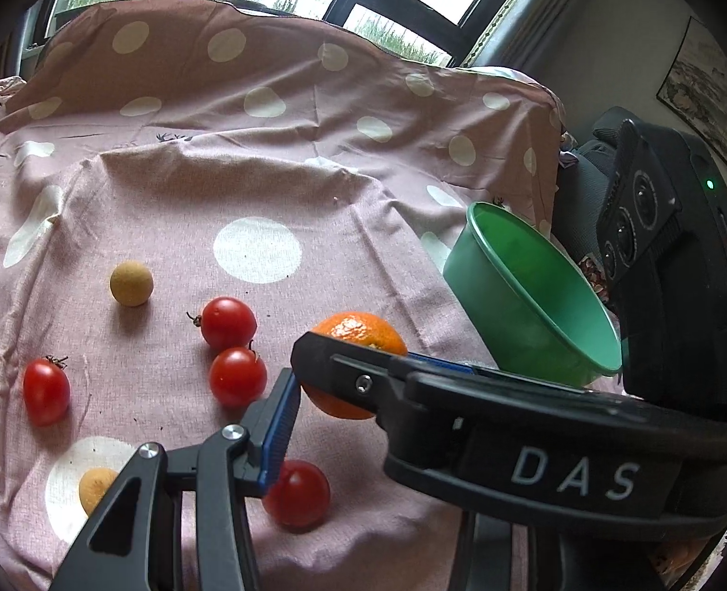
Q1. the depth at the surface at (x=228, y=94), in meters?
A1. 0.332m

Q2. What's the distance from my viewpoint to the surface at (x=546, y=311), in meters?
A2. 0.310m

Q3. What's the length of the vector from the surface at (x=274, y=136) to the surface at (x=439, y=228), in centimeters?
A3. 23.5cm

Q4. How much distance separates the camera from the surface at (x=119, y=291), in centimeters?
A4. 11.9cm

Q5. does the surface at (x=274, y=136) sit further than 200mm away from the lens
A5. yes

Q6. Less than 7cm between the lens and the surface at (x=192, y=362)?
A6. no

